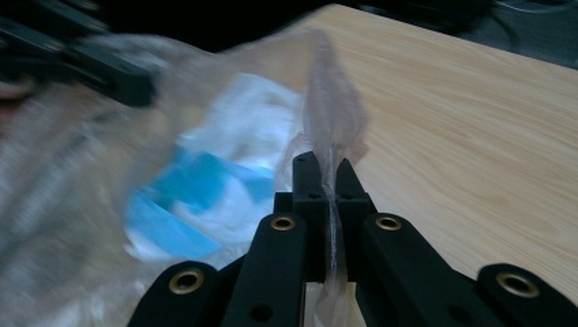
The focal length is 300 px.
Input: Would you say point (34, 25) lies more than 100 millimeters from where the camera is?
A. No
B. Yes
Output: B. Yes
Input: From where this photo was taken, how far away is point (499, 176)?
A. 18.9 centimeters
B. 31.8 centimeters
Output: B. 31.8 centimeters
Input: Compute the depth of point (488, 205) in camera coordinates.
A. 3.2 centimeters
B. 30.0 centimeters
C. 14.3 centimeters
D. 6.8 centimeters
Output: B. 30.0 centimeters
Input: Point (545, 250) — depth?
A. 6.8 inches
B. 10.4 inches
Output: B. 10.4 inches
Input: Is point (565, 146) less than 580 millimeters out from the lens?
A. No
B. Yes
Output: B. Yes
